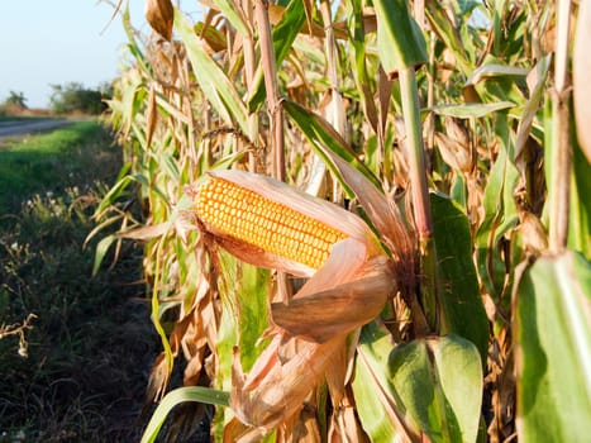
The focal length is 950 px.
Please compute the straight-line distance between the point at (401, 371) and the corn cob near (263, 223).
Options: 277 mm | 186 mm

186 mm

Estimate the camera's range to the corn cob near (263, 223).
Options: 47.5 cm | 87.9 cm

87.9 cm

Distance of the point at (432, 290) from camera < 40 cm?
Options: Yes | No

No

